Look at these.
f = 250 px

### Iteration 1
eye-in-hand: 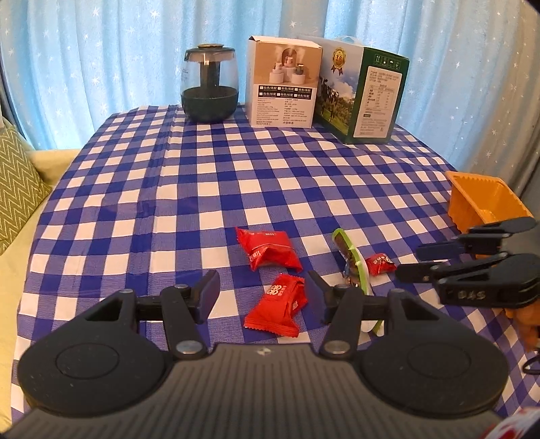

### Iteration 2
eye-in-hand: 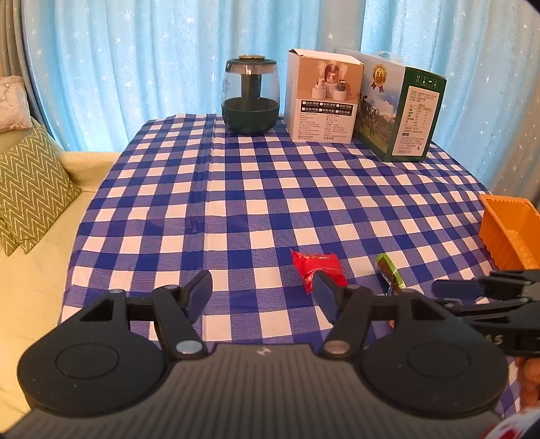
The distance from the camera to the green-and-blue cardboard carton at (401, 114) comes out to 403 millimeters.
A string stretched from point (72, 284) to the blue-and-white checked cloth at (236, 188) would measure 270 millimeters.
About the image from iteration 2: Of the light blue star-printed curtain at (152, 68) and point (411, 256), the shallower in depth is point (411, 256).
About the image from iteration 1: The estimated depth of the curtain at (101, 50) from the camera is 600 millimeters.
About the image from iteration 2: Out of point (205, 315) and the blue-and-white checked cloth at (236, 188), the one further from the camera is the blue-and-white checked cloth at (236, 188).
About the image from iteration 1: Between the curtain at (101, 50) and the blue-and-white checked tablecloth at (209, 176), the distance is 742 millimeters.
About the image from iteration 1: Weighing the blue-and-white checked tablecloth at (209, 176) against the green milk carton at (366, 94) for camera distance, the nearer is the blue-and-white checked tablecloth.
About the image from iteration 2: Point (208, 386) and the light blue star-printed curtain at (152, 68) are 945 millimeters apart.
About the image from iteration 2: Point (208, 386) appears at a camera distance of 46 millimeters.
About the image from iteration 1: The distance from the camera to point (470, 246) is 184 millimeters.
